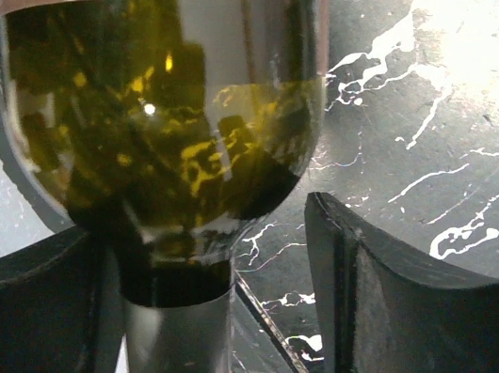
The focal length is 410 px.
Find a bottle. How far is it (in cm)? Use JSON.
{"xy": [161, 15], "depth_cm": 6.9}
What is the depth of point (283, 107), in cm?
8.0
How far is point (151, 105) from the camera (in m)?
0.072
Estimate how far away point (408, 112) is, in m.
0.250
